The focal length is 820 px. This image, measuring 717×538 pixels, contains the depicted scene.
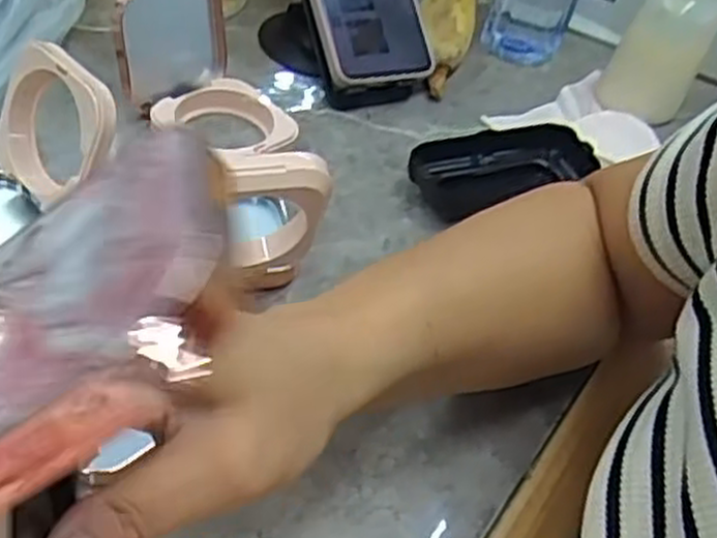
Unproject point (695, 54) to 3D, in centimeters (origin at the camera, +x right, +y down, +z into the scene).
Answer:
(21.0, -13.4, 60.1)

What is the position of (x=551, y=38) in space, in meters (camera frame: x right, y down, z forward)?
(0.135, -0.166, 0.667)

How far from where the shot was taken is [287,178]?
14.45 inches

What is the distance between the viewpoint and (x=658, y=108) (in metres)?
0.620

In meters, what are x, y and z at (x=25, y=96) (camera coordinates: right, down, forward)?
(-0.174, -0.089, 0.411)

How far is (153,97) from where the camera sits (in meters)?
0.537

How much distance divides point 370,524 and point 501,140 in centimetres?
27.3

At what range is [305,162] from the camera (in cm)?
37.3

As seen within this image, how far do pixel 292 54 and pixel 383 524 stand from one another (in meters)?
0.366

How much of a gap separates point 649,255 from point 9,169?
31.4 centimetres

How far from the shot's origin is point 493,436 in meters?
0.408

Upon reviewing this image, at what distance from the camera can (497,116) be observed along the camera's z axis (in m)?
0.595

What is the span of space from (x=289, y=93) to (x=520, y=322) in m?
0.284

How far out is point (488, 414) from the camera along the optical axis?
413 millimetres

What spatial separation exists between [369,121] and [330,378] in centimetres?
34.5

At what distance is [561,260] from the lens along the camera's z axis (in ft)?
1.264

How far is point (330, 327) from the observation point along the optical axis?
0.263 m
